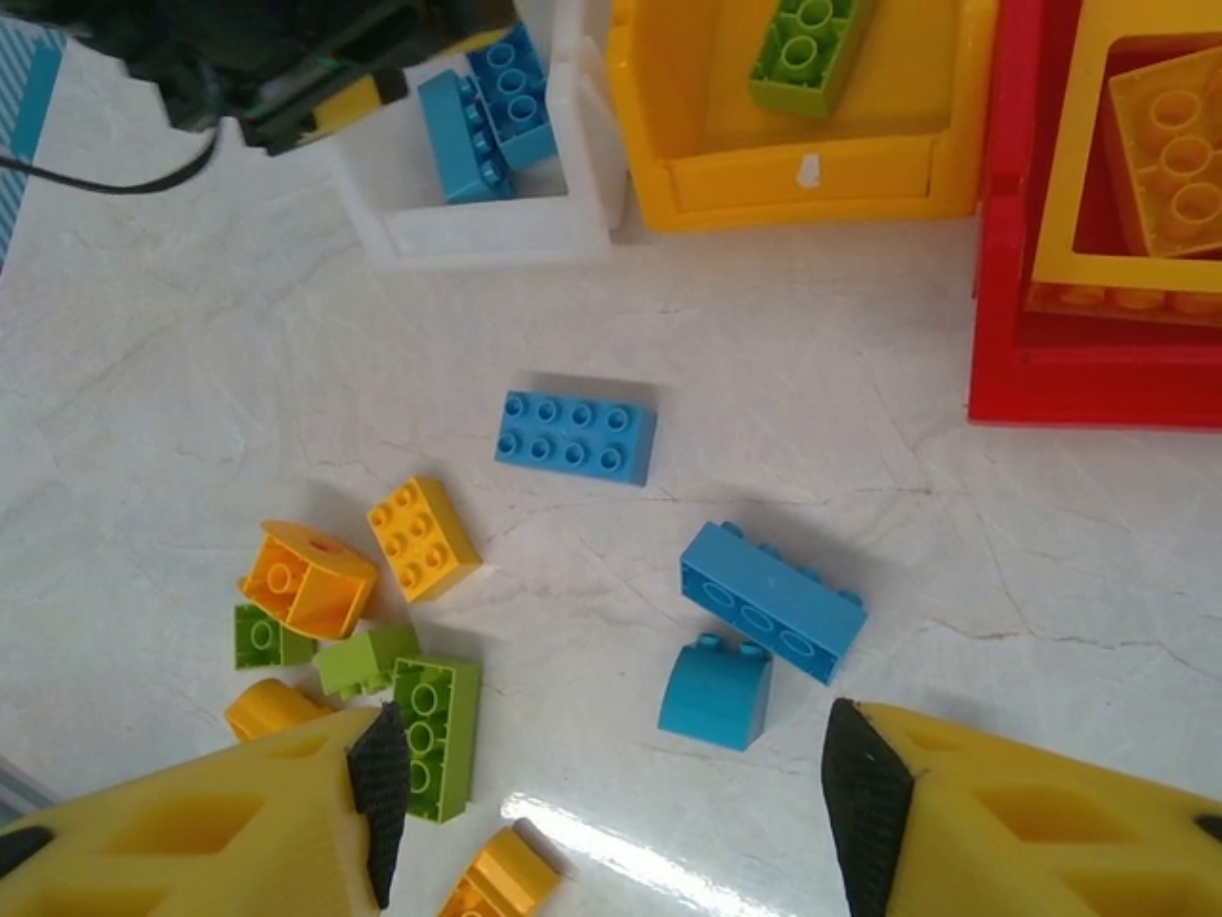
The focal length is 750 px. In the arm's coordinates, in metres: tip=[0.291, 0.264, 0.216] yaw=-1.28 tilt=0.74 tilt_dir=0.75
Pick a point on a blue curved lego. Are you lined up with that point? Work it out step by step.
Blue curved lego: pixel (715, 692)
Where the gripper would land if lowered vertically: (813, 655)
Gap right in the image: about -0.034 m
Gap up in the image: about -0.013 m
Image right, in the arm's axes = (cos(yaw), sin(yaw)) = (cos(-1.28), sin(-1.28)) = (0.287, -0.958)
Image up, in the arm's axes = (-sin(yaw), cos(yaw)) = (0.958, 0.287)
Move = gap right * image right + gap up * image up = -0.034 * (0.287, -0.958) + (-0.013) * (0.958, 0.287) = (-0.022, 0.029) m
New position = tip + move = (0.291, 0.264) + (-0.022, 0.029) = (0.269, 0.293) m
Distance to move = sqrt((-0.022)^2 + 0.029^2) = 0.036 m
Lined up (within 0.02 m)? 0.036 >= 0.02, so no
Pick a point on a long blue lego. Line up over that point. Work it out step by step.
Long blue lego: pixel (772, 600)
Where the gripper would land if lowered vertically: (813, 655)
Gap right in the image: about -0.010 m
Gap up in the image: about 0.019 m
Image right, in the arm's axes = (cos(yaw), sin(yaw)) = (cos(-1.28), sin(-1.28)) = (0.287, -0.958)
Image up, in the arm's axes = (-sin(yaw), cos(yaw)) = (0.958, 0.287)
Move = gap right * image right + gap up * image up = -0.010 * (0.287, -0.958) + 0.019 * (0.958, 0.287) = (0.015, 0.015) m
New position = tip + move = (0.291, 0.264) + (0.015, 0.015) = (0.306, 0.279) m
Distance to move = sqrt(0.015^2 + 0.015^2) = 0.021 m
Lined up before moving (within 0.02 m)? 0.021 >= 0.02, so no
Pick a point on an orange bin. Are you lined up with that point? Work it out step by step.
Orange bin: pixel (802, 172)
Where the gripper would land if lowered vertically: (813, 655)
Gap right in the image: about 0.010 m
Gap up in the image: about 0.166 m
Image right, in the arm's axes = (cos(yaw), sin(yaw)) = (cos(-1.28), sin(-1.28)) = (0.287, -0.958)
Image up, in the arm's axes = (-sin(yaw), cos(yaw)) = (0.958, 0.287)
Move = gap right * image right + gap up * image up = 0.010 * (0.287, -0.958) + 0.166 * (0.958, 0.287) = (0.162, 0.038) m
New position = tip + move = (0.291, 0.264) + (0.162, 0.038) = (0.453, 0.302) m
Distance to move = sqrt(0.162^2 + 0.038^2) = 0.166 m
Lined up (within 0.02 m)? 0.166 >= 0.02, so no
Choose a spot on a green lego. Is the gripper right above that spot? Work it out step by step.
Green lego: pixel (810, 48)
Where the gripper would land if lowered vertically: (813, 655)
Gap right in the image: about 0.015 m
Gap up in the image: about 0.227 m
Image right, in the arm's axes = (cos(yaw), sin(yaw)) = (cos(-1.28), sin(-1.28)) = (0.287, -0.958)
Image up, in the arm's axes = (-sin(yaw), cos(yaw)) = (0.958, 0.287)
Move = gap right * image right + gap up * image up = 0.015 * (0.287, -0.958) + 0.227 * (0.958, 0.287) = (0.222, 0.051) m
New position = tip + move = (0.291, 0.264) + (0.222, 0.051) = (0.513, 0.315) m
Distance to move = sqrt(0.222^2 + 0.051^2) = 0.228 m
Lined up (within 0.02 m)? 0.228 >= 0.02, so no
